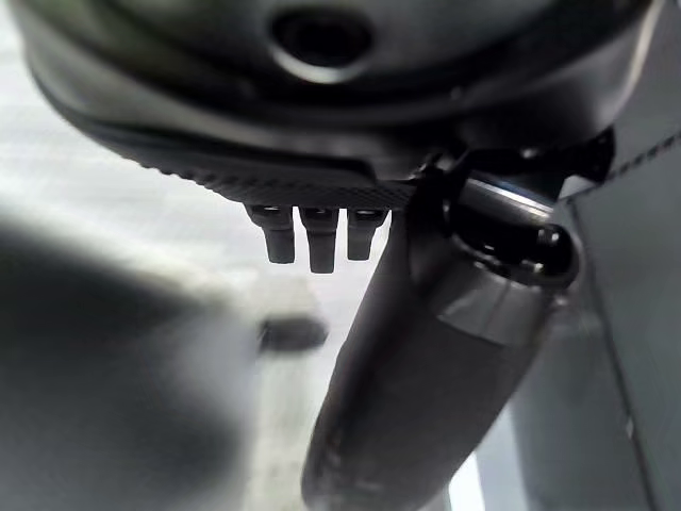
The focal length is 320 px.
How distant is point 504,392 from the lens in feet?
0.20

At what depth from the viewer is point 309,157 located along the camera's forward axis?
0.06m

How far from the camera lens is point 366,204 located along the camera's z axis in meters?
0.08

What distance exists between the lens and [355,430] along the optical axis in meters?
0.08

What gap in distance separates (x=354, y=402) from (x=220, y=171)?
58mm

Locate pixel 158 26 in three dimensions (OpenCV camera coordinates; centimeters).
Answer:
(-2.5, -3.1, 4.1)

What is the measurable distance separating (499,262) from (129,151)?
0.07 m

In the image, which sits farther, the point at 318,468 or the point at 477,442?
the point at 318,468

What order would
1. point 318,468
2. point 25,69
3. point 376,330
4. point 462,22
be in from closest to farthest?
point 462,22
point 376,330
point 318,468
point 25,69

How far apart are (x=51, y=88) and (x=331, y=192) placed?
0.05m

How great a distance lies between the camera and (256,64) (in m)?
0.04

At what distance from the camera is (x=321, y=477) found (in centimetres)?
8.8

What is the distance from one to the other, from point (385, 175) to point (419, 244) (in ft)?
0.05

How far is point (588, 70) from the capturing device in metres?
0.04

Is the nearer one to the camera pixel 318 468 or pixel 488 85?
pixel 488 85

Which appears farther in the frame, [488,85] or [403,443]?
[403,443]

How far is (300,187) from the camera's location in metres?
0.07

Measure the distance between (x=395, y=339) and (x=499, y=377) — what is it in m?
0.02

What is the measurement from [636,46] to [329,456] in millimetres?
100

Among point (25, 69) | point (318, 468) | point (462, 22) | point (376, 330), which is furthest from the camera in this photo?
point (25, 69)

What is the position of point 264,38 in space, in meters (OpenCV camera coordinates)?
(-0.012, -0.030, 0.042)

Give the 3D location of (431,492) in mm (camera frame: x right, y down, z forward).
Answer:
(18, 54, 77)

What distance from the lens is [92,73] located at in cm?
4.7
